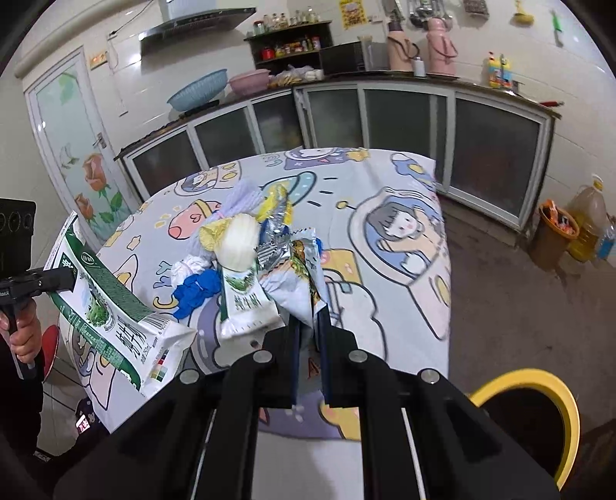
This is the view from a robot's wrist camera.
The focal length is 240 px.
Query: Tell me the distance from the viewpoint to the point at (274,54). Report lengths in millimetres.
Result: 1710 millimetres, roughly.
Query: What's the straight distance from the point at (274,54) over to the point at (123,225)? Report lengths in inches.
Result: About 85.9 inches, straight-line.
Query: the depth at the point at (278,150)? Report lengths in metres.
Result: Depth: 1.861 metres.
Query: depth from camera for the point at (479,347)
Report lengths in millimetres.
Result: Around 627 millimetres.
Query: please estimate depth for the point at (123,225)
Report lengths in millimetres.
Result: Its depth is about 570 millimetres.
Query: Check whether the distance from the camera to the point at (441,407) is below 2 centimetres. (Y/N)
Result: N
